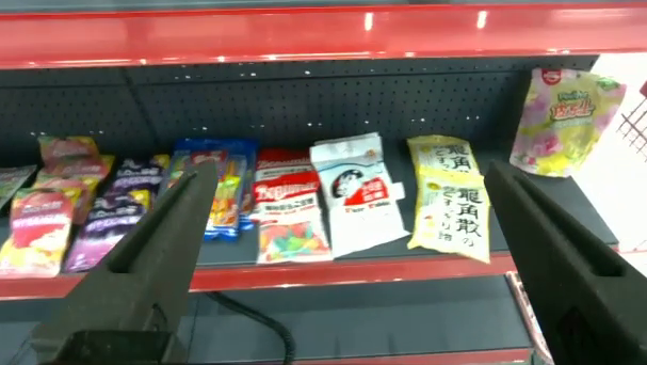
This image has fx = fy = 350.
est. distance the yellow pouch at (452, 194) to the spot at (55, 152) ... 82.0 centimeters
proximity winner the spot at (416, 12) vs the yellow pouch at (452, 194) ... The spot at (416, 12)
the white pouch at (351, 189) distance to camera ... 64.2 centimeters
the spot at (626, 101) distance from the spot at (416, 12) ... 63.2 centimeters
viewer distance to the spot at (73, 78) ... 64.2 centimeters
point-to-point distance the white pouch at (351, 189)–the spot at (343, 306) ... 43.4 centimeters
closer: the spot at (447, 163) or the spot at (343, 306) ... The spot at (447, 163)
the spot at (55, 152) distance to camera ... 74.6 centimeters
